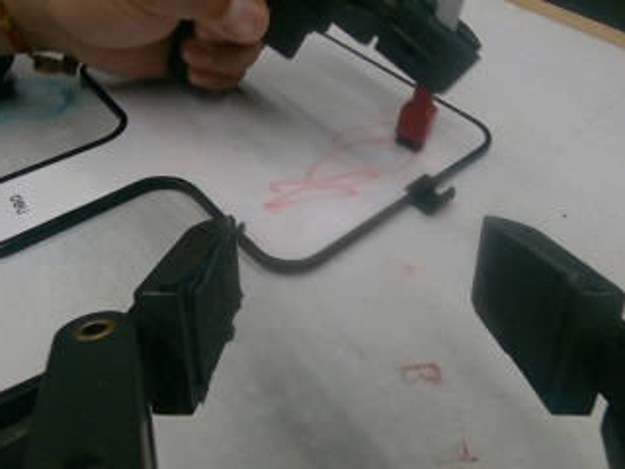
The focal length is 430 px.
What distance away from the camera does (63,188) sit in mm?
190

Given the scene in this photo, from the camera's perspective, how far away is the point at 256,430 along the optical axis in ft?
0.44

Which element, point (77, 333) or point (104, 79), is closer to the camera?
point (77, 333)

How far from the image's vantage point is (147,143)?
0.21 metres

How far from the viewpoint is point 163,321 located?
0.07m

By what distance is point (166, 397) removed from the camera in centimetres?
7.3

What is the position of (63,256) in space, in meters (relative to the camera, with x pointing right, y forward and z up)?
(-0.099, 0.171, -0.009)

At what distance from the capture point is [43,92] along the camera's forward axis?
0.24 m

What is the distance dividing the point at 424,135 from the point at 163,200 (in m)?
0.13

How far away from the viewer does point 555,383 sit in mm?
76

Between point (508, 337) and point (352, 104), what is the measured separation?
190 millimetres

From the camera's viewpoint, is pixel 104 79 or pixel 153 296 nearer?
pixel 153 296

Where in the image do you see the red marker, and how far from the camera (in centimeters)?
(415, 120), 21.0 centimeters

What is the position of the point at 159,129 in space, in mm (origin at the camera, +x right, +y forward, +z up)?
(-79, 222, 54)

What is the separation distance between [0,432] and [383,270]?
0.14m

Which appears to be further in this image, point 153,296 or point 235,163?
point 235,163

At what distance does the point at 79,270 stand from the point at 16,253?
28 millimetres

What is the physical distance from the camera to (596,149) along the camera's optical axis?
0.807 feet
